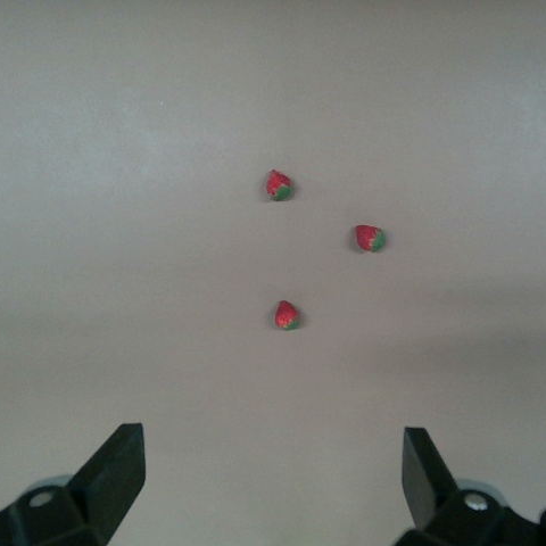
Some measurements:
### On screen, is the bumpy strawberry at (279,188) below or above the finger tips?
Above.

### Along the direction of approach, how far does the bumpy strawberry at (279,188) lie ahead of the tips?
39.0 cm.

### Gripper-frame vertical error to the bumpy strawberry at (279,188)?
Up by 12.1 cm.

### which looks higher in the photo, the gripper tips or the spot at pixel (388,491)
The gripper tips.

